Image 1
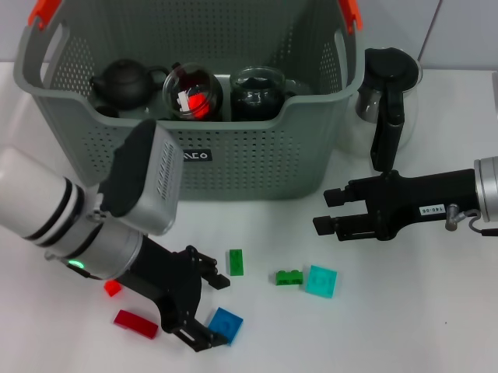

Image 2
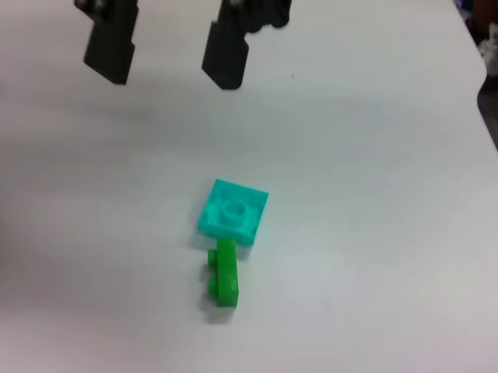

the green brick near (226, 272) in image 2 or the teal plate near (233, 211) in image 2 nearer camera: the green brick
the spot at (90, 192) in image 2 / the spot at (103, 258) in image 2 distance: 0.04 metres
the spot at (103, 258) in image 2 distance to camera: 0.24 metres
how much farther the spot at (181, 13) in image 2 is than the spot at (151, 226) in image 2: 0.13 metres
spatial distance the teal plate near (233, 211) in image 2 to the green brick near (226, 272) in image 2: 0.04 metres
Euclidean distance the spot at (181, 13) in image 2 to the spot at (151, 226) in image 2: 0.21 metres
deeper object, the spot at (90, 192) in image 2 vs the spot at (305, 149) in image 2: the spot at (305, 149) in image 2
